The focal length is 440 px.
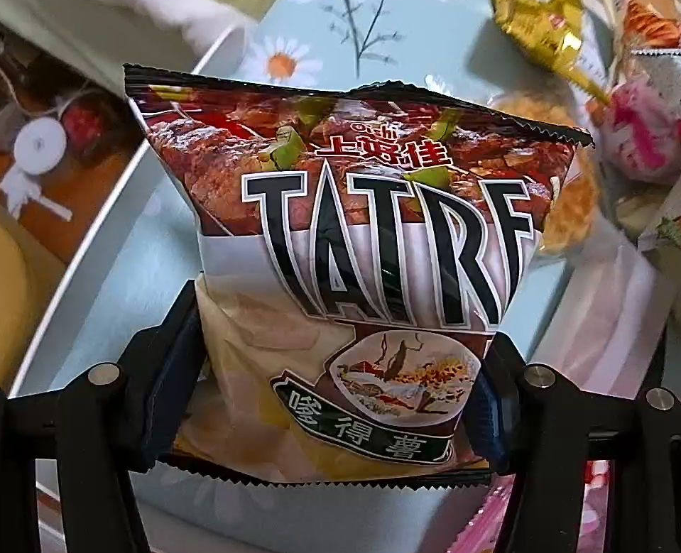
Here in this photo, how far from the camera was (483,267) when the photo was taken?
0.078 metres

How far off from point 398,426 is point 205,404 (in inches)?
1.70

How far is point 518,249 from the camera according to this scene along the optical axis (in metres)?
0.081

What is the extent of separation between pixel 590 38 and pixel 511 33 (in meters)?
0.062

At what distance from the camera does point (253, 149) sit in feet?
0.284

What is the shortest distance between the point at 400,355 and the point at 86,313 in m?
0.133

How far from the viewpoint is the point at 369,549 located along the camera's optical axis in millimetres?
170

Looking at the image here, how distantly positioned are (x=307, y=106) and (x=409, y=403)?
6.7 cm

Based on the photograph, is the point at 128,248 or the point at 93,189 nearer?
the point at 128,248

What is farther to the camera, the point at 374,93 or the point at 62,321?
the point at 62,321

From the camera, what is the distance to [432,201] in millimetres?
83

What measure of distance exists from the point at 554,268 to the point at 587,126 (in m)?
0.106

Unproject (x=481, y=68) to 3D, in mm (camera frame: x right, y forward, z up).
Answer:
(84, 224, 117)

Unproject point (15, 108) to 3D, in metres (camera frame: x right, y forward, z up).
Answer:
(-0.724, 0.720, 0.328)

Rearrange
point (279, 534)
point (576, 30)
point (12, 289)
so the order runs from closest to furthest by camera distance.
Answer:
point (279, 534) → point (576, 30) → point (12, 289)

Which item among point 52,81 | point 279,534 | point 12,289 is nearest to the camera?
point 279,534

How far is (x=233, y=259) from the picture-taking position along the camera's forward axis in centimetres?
8.3

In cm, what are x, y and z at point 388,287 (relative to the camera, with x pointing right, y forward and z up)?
(0.9, 7.8, -0.2)

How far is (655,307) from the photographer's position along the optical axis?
0.619ft

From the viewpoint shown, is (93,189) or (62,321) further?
(93,189)

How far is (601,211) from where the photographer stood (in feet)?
0.718

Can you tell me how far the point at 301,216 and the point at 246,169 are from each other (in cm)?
1.6

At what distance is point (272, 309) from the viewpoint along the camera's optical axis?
0.281ft
